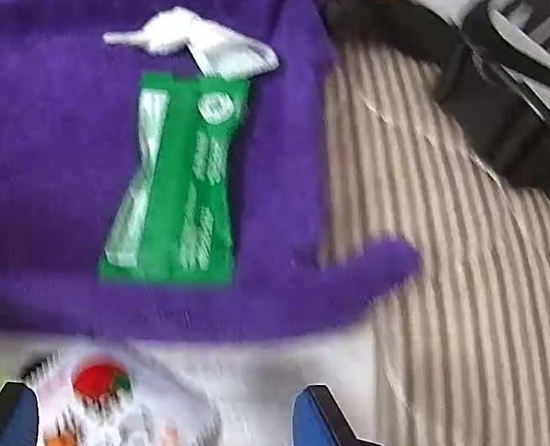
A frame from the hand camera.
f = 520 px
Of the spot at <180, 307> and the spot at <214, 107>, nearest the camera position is the spot at <180, 307>.
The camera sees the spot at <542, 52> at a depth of 227 millimeters.
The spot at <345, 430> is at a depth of 97 millimeters.
